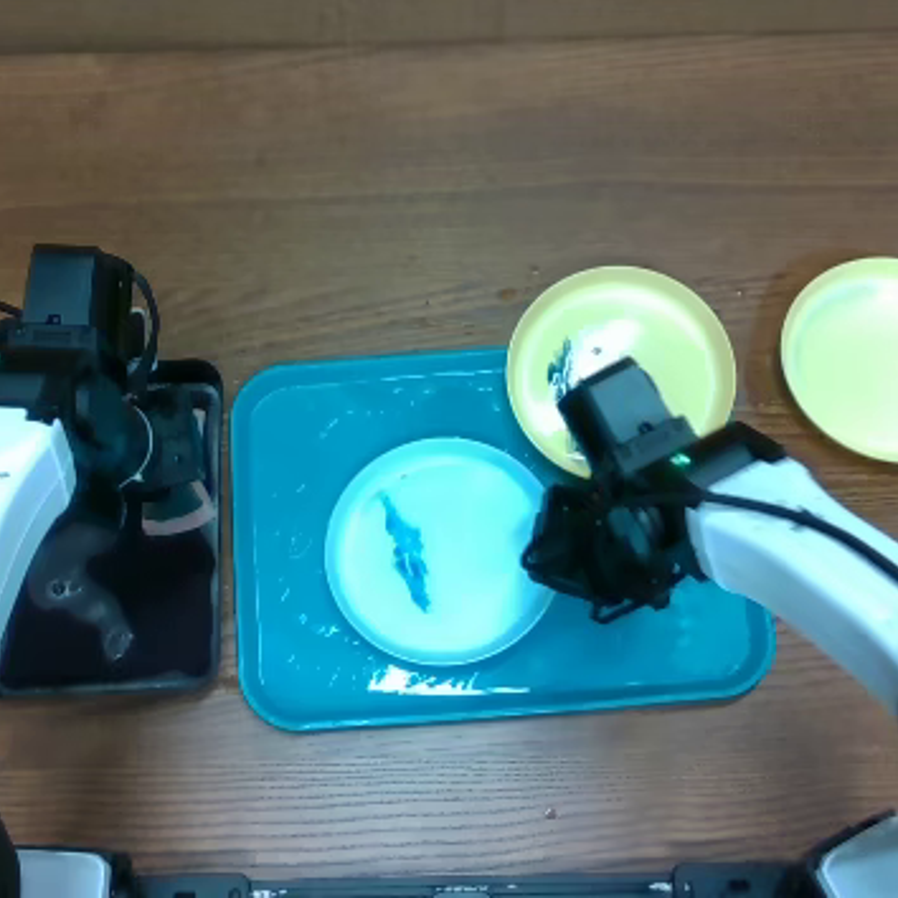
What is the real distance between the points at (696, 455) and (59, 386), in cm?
34.1
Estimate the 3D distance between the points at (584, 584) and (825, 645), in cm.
24.9
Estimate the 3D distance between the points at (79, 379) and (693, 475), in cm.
32.6
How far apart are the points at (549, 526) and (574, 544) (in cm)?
2.1
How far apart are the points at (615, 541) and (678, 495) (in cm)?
13.1
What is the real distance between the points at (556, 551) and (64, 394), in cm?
36.8
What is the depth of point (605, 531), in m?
0.750
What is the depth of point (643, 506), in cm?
63.6
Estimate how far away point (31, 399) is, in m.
0.556
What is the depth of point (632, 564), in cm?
74.7
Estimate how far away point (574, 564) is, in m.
0.786
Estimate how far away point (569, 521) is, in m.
0.796
